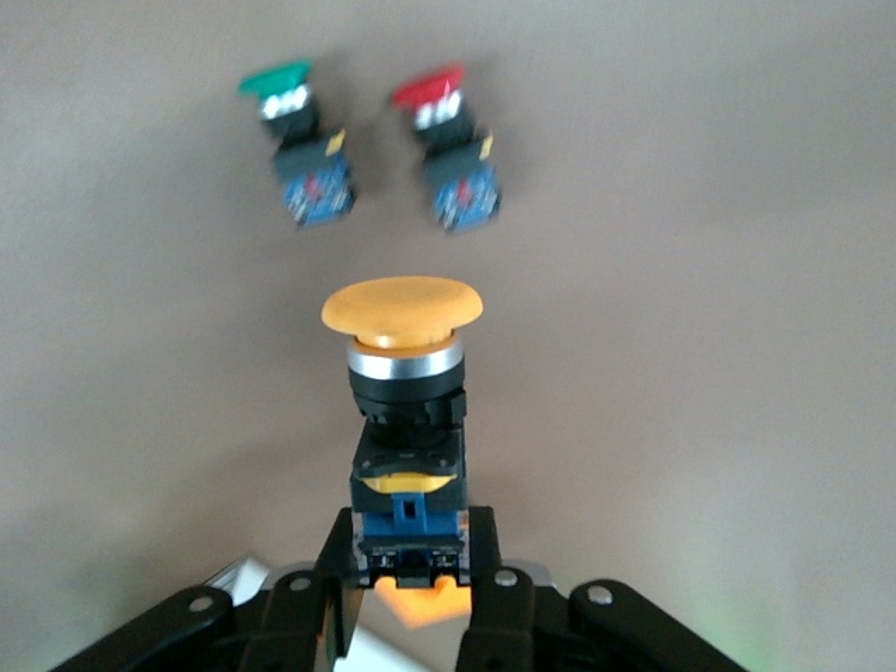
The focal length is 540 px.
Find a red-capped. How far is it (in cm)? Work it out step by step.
Position in the image: (430, 87)
Edges: (393, 104), (463, 72)
Span in pixels = sqrt((463 - 393)^2 + (104 - 72)^2) = 77 px
True span: about 3.9 cm
Depth = focal length * true span / span in pixels = 540 * 3.9 / 77 = 27.4 cm
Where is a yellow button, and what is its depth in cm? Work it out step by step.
Position in the image: (409, 311)
Edges: (322, 318), (481, 306)
Span in pixels = sqrt((481 - 322)^2 + (318 - 306)^2) = 159 px
True span: about 4.3 cm
Depth = focal length * true span / span in pixels = 540 * 4.3 / 159 = 14.6 cm
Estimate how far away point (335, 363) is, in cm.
38.6
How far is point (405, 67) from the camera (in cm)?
29.0
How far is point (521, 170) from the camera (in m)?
0.317
